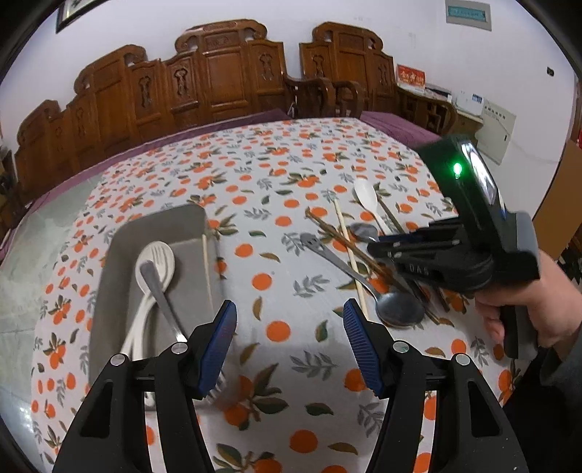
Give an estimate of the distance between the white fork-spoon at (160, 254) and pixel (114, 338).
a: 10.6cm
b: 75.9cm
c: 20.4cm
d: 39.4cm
a: 10.6cm
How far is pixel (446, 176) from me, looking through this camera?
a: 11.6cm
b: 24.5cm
a: 11.6cm
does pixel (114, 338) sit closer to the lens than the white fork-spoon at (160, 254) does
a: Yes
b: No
a: Yes
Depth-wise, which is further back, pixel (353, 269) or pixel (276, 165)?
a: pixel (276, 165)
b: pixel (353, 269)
a: pixel (276, 165)
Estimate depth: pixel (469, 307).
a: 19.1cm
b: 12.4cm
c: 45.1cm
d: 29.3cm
a: 19.1cm
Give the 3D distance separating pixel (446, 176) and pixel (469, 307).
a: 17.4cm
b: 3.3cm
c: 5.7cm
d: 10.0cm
a: 17.4cm
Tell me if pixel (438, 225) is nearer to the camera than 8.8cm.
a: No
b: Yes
a: No
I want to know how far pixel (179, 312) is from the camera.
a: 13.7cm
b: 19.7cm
b: 19.7cm
